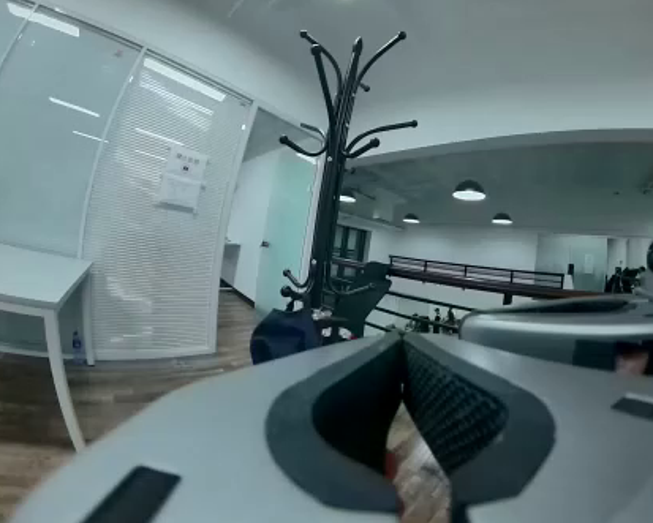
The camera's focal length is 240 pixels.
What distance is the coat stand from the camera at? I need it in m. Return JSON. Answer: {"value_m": 0.53}
